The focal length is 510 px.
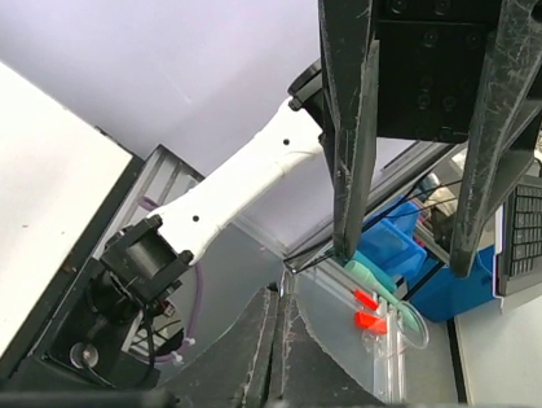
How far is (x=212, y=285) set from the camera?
732 millimetres

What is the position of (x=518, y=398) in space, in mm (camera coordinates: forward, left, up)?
(2215, -1137, -891)

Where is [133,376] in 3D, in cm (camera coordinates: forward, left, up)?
(56.2, 15.3, -19.2)

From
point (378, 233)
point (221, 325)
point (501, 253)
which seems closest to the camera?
point (501, 253)

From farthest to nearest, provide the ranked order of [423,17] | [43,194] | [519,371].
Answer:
[519,371] > [43,194] > [423,17]

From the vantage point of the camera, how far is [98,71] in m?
0.750

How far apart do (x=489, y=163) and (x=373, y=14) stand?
0.062 meters

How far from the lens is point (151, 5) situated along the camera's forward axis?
684mm

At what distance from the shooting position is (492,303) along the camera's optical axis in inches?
105.10

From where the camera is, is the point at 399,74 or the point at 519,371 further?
the point at 519,371

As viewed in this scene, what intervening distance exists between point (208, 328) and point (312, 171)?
0.949 feet

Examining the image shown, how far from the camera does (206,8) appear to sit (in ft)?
2.224

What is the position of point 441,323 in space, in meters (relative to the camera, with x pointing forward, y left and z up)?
(2.804, -0.971, -0.676)

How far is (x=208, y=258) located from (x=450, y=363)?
2.283 metres

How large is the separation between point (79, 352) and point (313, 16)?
49.2 centimetres

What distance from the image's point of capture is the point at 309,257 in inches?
34.19

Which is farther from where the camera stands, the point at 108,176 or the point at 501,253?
the point at 108,176

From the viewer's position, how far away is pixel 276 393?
74mm

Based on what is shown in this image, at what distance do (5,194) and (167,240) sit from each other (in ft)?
0.740

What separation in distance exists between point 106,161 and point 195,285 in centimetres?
21.6

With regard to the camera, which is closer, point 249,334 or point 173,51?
point 249,334

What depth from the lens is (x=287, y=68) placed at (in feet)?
2.352

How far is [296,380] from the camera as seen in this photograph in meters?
0.080
